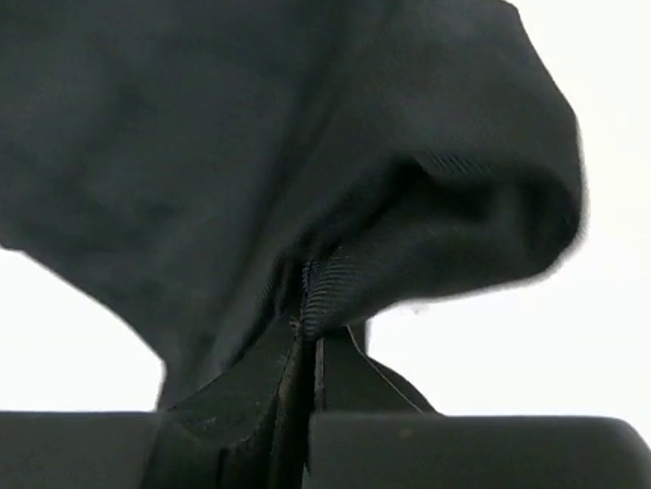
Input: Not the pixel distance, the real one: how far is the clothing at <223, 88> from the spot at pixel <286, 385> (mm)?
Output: 161 mm
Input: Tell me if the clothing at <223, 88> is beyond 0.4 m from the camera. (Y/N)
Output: N
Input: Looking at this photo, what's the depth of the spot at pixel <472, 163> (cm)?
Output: 15.3 cm
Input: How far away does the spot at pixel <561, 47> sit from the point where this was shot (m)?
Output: 0.196 m
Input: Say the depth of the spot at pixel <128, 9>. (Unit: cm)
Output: 22.3 cm
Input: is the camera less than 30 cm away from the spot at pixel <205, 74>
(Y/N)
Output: Y
